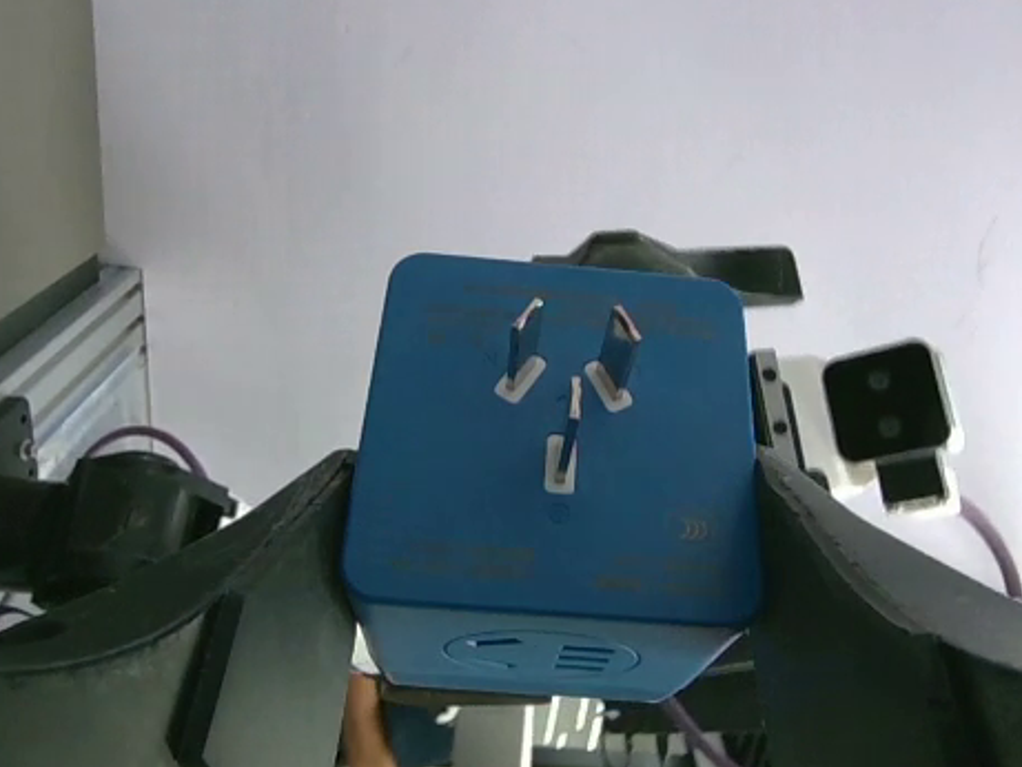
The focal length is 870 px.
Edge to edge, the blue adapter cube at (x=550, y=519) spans 5.7 cm.
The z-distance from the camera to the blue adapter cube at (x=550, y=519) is 12.2 cm.
